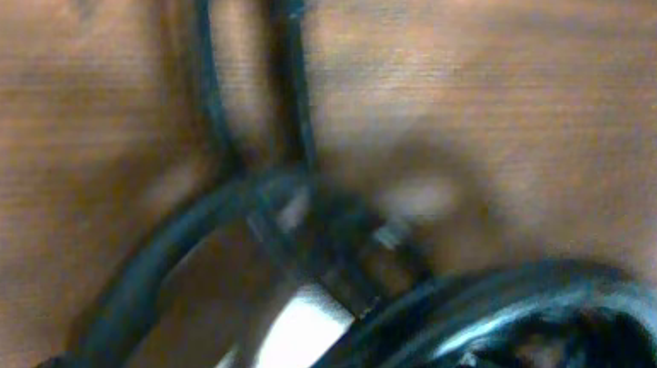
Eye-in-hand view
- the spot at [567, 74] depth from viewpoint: 14.6 cm
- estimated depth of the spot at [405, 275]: 12.5 cm
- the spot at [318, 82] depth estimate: 11.3 cm
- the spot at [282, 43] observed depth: 10.8 cm
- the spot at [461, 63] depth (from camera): 13.0 cm
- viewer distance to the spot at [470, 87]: 13.2 cm
